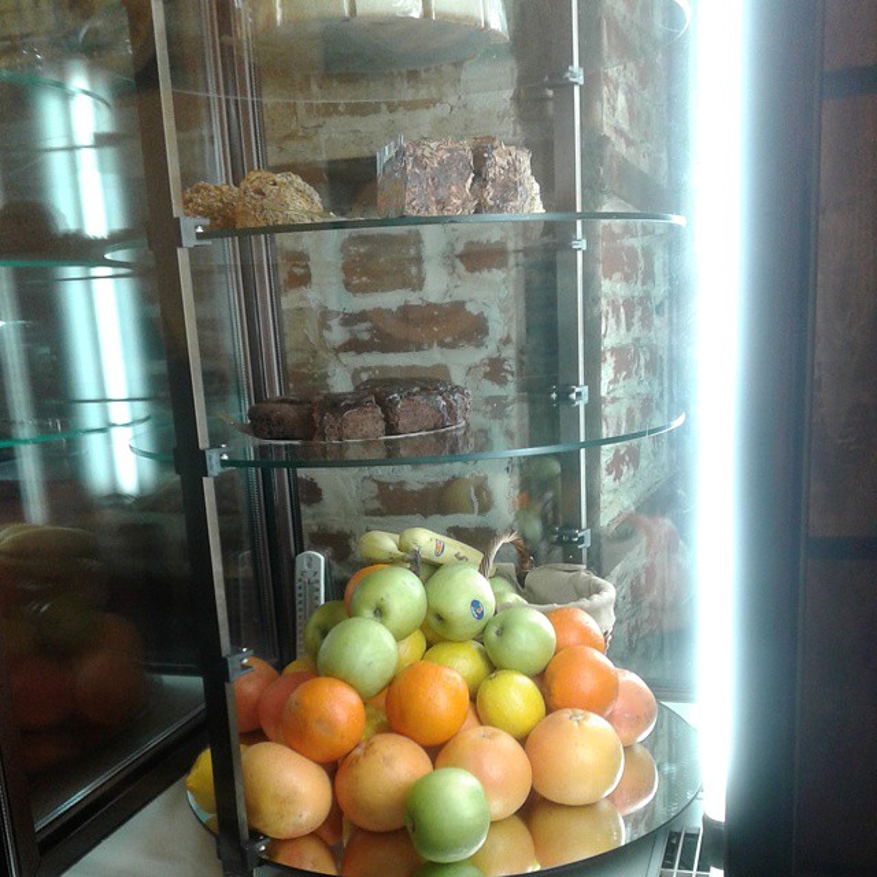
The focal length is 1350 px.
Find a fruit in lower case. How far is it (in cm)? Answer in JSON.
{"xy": [574, 757], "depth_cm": 124.9}
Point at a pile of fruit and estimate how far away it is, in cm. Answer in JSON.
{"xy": [441, 733], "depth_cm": 126.1}
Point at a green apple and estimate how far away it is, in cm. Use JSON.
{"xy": [447, 814], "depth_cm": 117.1}
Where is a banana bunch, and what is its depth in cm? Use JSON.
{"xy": [415, 547], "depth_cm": 147.1}
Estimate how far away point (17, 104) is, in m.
1.317
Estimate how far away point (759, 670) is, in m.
0.972
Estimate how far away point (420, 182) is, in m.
1.260
